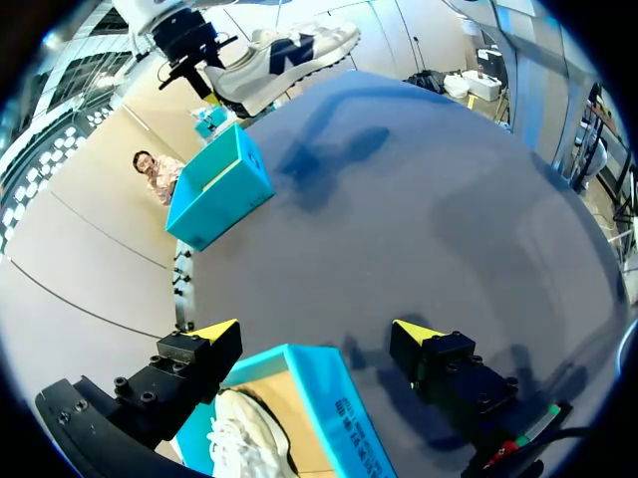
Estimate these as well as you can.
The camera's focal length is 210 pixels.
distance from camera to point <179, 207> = 582mm
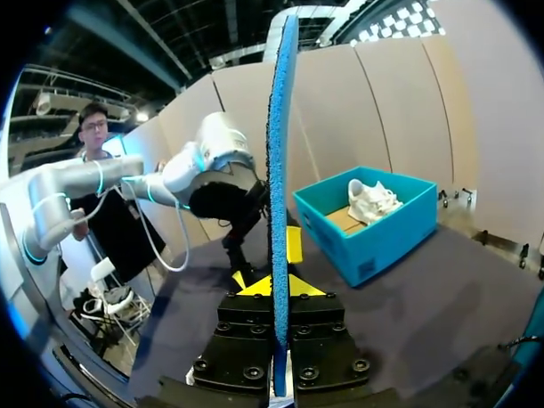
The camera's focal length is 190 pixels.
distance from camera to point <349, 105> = 1524mm
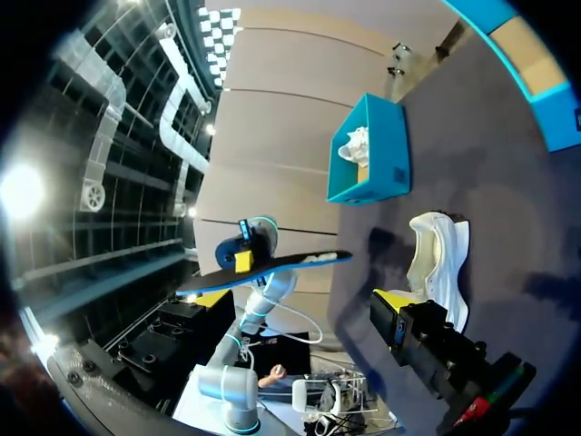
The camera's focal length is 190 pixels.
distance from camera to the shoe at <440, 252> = 258mm
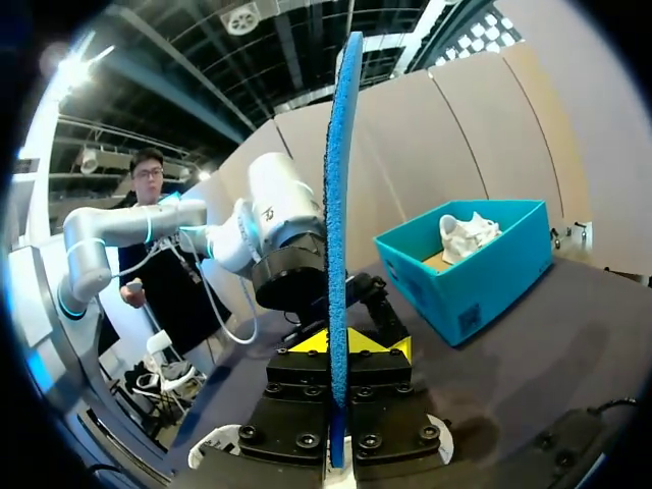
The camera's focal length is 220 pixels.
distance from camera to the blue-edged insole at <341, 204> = 76mm
